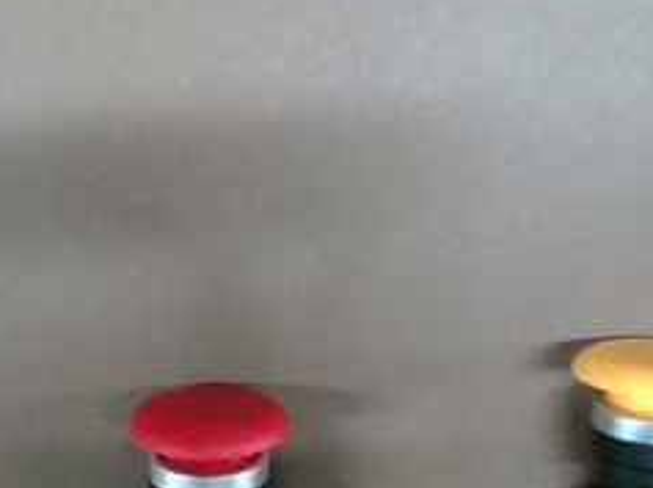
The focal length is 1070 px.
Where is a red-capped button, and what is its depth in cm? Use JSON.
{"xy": [208, 428], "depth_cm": 24.2}
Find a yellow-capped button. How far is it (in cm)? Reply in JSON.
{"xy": [648, 379], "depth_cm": 23.3}
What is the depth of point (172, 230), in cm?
26.1
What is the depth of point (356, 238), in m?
0.258
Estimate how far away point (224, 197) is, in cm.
25.8
